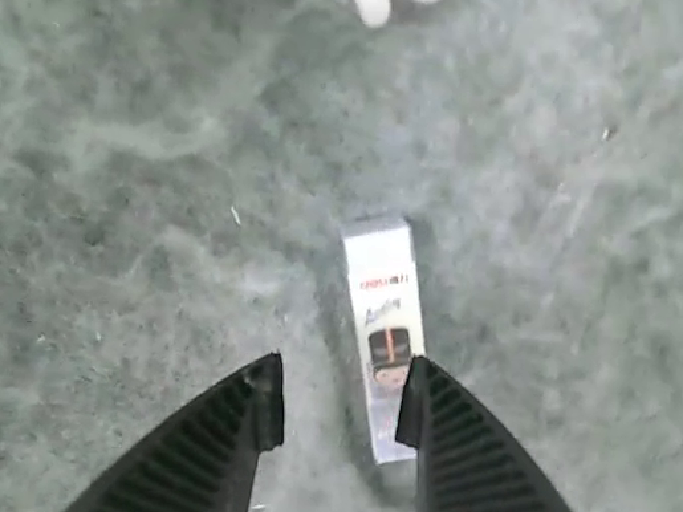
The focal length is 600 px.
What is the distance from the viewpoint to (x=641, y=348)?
0.526 ft

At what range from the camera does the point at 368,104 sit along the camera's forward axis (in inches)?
5.56

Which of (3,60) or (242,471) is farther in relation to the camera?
(3,60)

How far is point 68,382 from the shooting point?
15.8 centimetres

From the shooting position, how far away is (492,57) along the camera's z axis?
0.458 ft

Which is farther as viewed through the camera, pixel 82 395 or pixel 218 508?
pixel 82 395

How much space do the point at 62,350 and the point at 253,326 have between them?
5.0 cm

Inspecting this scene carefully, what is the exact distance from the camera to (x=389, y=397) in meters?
0.157

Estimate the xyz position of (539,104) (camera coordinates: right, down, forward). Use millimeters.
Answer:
(46, -36, 143)

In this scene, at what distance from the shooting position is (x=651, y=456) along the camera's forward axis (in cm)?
17.0

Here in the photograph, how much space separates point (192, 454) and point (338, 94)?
0.085 meters

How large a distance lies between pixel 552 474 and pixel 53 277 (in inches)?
5.75

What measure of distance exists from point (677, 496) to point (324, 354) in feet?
0.371

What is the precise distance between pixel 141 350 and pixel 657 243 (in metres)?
0.135

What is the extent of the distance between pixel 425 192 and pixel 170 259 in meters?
0.065

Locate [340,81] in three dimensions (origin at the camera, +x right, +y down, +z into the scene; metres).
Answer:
(0.000, -0.040, 0.140)

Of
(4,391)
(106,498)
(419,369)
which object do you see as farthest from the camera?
(4,391)

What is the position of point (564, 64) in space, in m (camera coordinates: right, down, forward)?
(0.051, -0.044, 0.140)

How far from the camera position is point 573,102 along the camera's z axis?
0.468 feet

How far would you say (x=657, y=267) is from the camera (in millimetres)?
154

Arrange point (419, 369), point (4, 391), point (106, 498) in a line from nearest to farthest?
point (106, 498) → point (419, 369) → point (4, 391)

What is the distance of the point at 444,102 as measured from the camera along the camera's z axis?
14.2 centimetres
